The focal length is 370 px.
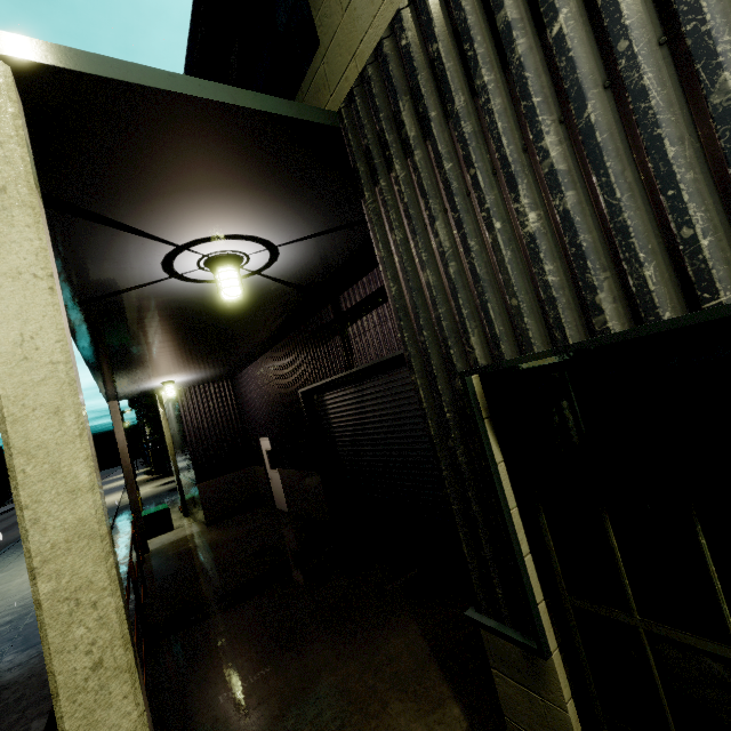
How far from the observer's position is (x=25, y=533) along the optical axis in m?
1.36

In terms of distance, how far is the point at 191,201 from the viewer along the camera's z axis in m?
2.91

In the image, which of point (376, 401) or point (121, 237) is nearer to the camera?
point (121, 237)

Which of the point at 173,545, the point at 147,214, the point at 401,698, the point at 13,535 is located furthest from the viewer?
the point at 13,535

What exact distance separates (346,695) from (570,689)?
118 inches

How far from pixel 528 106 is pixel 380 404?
556 centimetres

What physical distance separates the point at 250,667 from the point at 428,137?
6144 millimetres

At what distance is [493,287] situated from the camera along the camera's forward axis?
1788 millimetres

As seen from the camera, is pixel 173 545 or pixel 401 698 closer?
pixel 401 698

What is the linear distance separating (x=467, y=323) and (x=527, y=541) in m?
1.22

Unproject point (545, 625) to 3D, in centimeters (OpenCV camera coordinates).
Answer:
(94, 136, 191)

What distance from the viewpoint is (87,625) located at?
139 centimetres

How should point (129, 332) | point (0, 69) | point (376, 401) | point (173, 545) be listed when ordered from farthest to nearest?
point (173, 545) → point (376, 401) → point (129, 332) → point (0, 69)

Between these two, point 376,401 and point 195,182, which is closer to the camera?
point 195,182

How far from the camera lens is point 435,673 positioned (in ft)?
12.7

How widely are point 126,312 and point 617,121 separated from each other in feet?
17.5

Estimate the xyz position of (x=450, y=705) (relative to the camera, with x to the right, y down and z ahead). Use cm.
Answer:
(81, 322, 346)

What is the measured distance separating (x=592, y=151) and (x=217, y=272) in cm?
357

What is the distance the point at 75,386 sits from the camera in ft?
5.03

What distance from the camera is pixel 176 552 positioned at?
10664mm

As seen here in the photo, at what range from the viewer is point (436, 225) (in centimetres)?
201

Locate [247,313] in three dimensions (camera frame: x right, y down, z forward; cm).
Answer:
(-202, -89, 625)

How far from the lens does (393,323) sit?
559cm
